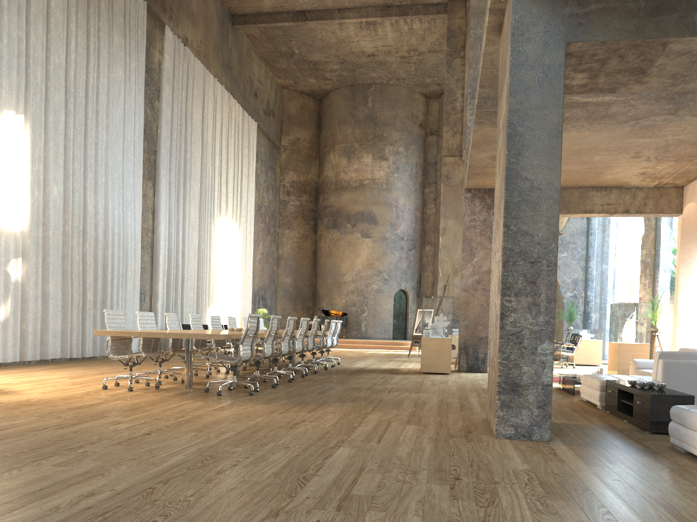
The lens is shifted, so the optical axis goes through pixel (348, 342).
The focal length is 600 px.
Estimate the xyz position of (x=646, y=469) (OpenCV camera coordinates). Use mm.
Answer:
(2006, 858, 4020)

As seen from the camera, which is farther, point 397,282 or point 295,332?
point 397,282

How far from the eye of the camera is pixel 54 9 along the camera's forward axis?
11.3 metres

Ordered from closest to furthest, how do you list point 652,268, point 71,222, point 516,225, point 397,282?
point 516,225 → point 71,222 → point 652,268 → point 397,282

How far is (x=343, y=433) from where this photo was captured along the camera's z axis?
5027 mm

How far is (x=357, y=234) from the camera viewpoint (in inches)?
1041

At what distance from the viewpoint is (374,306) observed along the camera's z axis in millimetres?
26447

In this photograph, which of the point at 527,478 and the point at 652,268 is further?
the point at 652,268

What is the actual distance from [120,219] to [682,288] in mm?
12191

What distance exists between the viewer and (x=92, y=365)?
37.7 ft

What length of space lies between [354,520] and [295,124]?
26980mm

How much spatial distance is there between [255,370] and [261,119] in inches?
633

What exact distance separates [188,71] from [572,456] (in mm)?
16557

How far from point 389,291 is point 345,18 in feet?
36.0

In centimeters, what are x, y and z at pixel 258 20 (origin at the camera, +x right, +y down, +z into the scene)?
(-307, -1104, 2055)

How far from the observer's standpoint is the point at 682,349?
364 inches

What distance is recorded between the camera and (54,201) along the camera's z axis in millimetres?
11543

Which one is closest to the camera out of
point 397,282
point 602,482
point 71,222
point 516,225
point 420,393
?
point 602,482

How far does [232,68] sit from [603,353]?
788 inches

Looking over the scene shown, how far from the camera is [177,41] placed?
1641 cm

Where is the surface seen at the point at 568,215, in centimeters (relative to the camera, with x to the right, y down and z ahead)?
(455, -261, 1236)

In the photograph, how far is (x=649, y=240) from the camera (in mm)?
15987

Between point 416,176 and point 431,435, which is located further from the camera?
point 416,176
